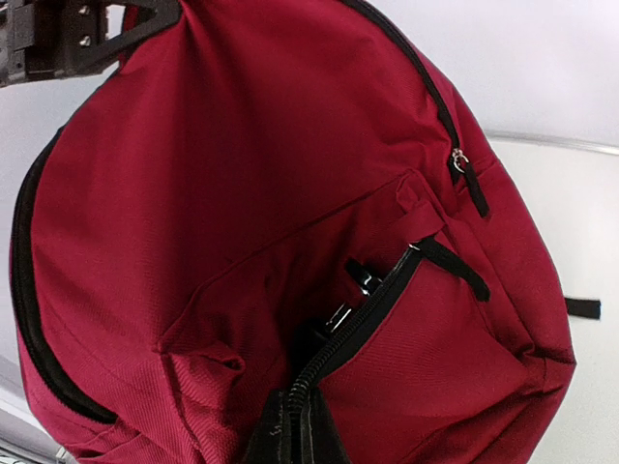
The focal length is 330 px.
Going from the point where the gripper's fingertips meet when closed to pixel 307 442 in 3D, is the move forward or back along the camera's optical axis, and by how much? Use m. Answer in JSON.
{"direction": "back", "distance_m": 0.028}

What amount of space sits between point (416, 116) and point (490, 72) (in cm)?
40.5

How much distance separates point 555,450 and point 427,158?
292mm

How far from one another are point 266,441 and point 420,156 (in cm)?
19.1

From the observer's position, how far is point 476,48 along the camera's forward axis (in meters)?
0.438

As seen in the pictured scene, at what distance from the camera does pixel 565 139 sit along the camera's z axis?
428mm

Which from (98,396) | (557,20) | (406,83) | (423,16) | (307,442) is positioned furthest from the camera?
(423,16)

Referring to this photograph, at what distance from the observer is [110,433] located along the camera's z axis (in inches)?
4.00

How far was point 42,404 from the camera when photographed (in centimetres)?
9.8

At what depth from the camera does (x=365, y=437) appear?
0.454 ft

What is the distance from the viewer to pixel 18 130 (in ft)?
1.216

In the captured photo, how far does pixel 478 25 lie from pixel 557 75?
148mm

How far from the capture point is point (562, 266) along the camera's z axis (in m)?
0.315

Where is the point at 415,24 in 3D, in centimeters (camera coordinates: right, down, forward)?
(19.4, -35.7, 47.4)

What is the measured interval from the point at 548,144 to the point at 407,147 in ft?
1.372

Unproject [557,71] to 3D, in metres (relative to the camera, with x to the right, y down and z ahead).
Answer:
(0.392, -0.249, 0.366)

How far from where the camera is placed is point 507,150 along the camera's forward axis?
0.472 meters

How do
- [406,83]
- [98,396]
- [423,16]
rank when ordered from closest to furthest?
[98,396] → [406,83] → [423,16]

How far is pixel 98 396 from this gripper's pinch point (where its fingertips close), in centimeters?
8.0

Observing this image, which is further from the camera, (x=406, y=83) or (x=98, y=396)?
(x=406, y=83)

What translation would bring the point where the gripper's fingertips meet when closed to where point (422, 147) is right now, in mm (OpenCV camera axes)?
(76, -107, 111)

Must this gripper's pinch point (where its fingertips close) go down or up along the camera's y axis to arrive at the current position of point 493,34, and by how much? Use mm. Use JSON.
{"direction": "up", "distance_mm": 360}

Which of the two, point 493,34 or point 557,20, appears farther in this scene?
point 493,34

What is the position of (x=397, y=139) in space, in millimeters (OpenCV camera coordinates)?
(62, -60, 204)

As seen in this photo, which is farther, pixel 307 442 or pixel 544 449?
pixel 544 449

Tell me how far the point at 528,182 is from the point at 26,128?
77.1 centimetres

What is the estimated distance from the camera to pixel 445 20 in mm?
432
